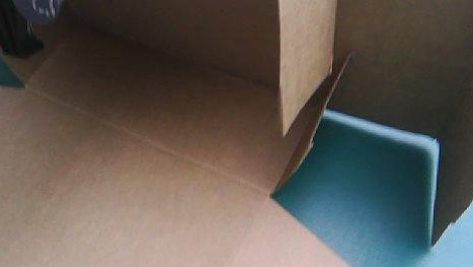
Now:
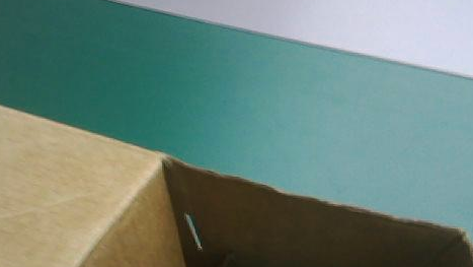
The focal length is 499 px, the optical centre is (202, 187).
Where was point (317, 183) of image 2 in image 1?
hidden
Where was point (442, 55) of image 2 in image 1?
out of view
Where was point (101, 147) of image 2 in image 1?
out of view
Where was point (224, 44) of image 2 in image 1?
out of view
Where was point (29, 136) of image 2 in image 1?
out of view
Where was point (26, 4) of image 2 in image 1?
out of view
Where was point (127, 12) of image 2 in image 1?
out of view
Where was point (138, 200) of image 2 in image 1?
out of view
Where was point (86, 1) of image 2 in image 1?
out of view
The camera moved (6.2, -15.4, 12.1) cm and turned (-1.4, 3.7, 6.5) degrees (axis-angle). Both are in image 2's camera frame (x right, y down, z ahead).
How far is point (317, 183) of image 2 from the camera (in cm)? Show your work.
Same point in image 1: hidden, so can't triangulate
Depth by eye ≈ 38.3 cm
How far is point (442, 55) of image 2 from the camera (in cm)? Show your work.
Same point in image 1: out of view, so can't triangulate
Depth by eye ≈ 43.3 cm
